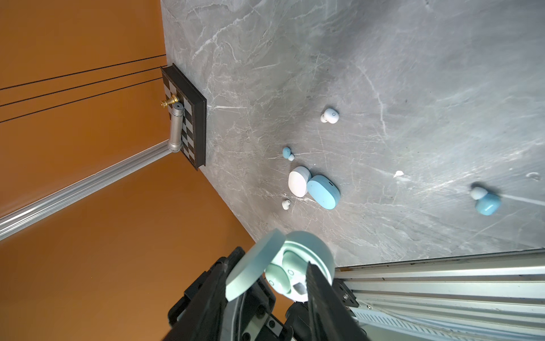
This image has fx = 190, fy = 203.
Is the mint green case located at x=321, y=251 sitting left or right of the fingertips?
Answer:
Right
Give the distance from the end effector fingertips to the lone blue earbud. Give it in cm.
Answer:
24.0 centimetres
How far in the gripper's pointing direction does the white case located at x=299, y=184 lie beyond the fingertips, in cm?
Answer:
24.7 centimetres
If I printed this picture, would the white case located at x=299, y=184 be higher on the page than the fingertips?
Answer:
Yes
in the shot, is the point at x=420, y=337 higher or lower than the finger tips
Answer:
Lower
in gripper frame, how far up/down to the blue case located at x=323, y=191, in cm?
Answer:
Down: 9.3 centimetres
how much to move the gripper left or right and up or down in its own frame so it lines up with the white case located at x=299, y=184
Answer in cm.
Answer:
Right: 5.9 centimetres / down: 10.2 centimetres
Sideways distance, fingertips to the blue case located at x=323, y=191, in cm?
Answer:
Right: 9.5 centimetres
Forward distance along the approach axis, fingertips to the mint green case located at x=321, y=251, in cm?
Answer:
2.0 centimetres
